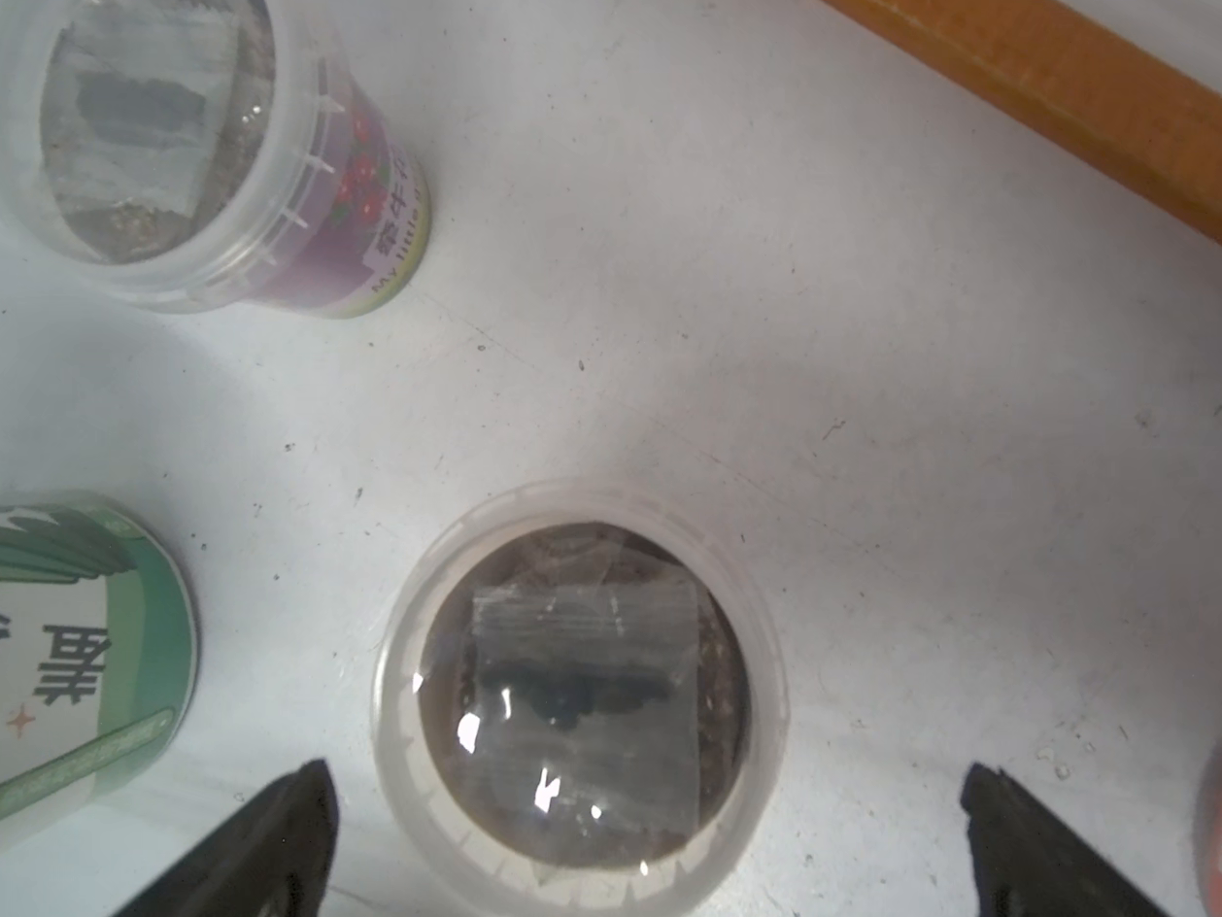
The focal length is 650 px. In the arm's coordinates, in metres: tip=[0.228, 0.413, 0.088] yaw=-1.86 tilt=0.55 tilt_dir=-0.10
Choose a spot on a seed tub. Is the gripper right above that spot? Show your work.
Seed tub: at (581, 713)
Where the gripper would land: (654, 783)
Error right in the picture ≈ -0.012 m
Error up in the picture ≈ 0.009 m
Picture right, in the arm's axes = (cos(yaw), sin(yaw)) = (cos(-1.86), sin(-1.86)) = (-0.285, -0.958)
Picture up, in the arm's axes = (-sin(yaw), cos(yaw)) = (0.958, -0.285)
Move = error right × picture right + error up × picture up = -0.012 × (-0.285, -0.958) + 0.009 × (0.958, -0.285) = (0.012, 0.009) m
Target = tip + move = (0.228, 0.413) + (0.012, 0.009) = (0.240, 0.422) m
Distance to move = √(0.012² + 0.009²) = 0.015 m
Lined up (within 0.02 m)? 0.015 < 0.02, so yes
